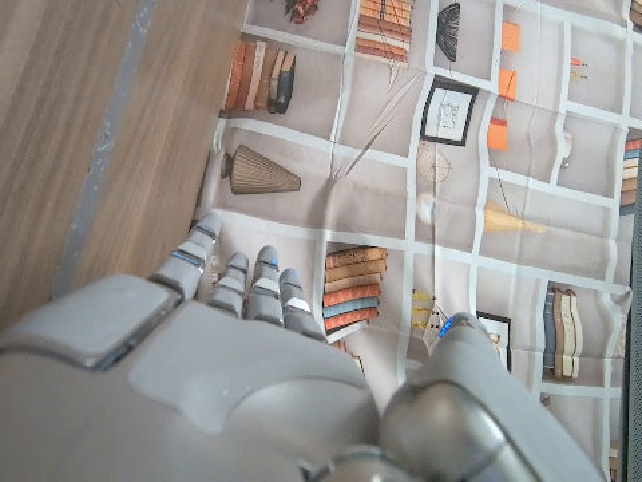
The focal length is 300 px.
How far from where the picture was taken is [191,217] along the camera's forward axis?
44.5 centimetres

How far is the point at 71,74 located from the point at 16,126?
4.5 centimetres

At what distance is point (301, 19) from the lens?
551 mm

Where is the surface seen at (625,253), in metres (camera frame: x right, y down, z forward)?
(0.615, 0.026, 0.659)

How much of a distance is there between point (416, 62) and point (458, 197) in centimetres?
24.7

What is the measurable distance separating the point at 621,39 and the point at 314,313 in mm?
844

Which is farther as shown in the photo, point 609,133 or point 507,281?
point 609,133

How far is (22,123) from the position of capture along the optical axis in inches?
5.13

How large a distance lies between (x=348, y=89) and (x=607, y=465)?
821 millimetres

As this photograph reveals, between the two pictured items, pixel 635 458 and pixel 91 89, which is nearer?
pixel 91 89

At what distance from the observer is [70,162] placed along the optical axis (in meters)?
0.17

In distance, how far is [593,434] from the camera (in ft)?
1.98

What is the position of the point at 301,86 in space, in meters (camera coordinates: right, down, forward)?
(-0.037, -0.249, 0.529)

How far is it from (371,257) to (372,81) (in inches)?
11.76

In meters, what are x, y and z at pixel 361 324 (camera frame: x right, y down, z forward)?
(0.069, 0.137, 0.526)

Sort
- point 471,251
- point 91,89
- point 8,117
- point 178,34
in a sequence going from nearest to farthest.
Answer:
1. point 8,117
2. point 91,89
3. point 178,34
4. point 471,251

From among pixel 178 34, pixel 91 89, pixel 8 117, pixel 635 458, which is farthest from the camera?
pixel 635 458

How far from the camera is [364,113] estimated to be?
1.829ft

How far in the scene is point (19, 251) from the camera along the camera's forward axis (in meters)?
0.14

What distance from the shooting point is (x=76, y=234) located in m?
0.18

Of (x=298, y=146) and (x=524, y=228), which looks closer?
(x=298, y=146)

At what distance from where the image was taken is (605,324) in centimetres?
62.6

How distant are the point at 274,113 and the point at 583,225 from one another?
642 millimetres
